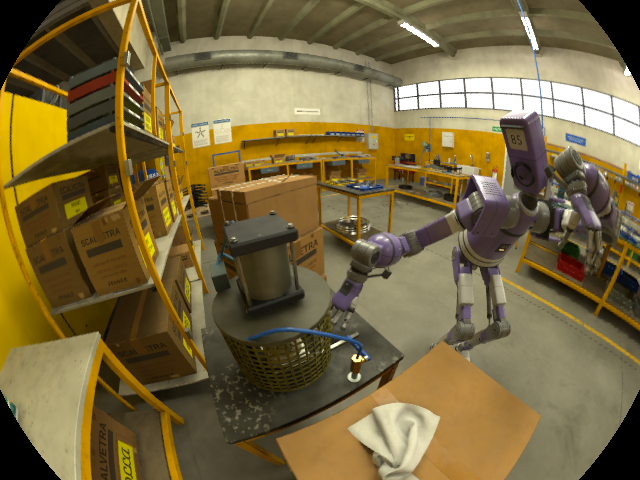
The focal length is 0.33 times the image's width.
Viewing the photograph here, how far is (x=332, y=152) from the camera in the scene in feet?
19.628

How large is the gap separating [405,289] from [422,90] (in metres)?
7.094

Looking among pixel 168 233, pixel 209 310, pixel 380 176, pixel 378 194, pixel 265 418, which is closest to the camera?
pixel 265 418

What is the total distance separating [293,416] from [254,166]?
190.09 inches

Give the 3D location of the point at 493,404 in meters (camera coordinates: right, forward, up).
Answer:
(0.406, 0.269, -0.385)

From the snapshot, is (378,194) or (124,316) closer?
(124,316)

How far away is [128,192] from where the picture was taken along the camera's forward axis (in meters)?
0.448

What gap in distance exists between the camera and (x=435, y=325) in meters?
1.297

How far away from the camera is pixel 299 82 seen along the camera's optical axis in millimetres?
4715

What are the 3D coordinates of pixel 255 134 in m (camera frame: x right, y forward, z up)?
(-1.630, 4.758, 2.666)

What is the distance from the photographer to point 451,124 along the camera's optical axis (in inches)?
193.05

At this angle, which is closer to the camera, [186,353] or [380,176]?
[186,353]

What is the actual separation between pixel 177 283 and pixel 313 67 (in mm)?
6340

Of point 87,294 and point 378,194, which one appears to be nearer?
point 87,294

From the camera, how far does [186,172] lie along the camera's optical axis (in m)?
2.168

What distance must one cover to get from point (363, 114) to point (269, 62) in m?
3.459

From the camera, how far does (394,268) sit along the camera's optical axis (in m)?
2.033

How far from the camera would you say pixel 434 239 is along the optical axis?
692 millimetres

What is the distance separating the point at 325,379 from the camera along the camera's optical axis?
1.530 ft

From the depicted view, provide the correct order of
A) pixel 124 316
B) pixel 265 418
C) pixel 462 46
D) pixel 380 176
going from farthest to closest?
1. pixel 380 176
2. pixel 462 46
3. pixel 124 316
4. pixel 265 418

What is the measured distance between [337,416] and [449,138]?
6940mm

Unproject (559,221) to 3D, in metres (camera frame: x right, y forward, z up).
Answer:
(0.869, 0.412, 0.067)

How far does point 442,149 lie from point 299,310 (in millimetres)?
7064
